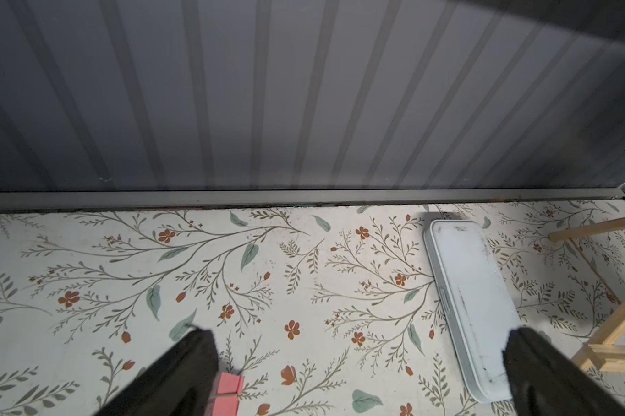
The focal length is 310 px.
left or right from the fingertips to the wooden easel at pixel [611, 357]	Right
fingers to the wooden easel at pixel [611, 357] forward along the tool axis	14.1 cm
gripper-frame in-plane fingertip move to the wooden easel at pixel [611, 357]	26.7 cm right; 22.2 cm down
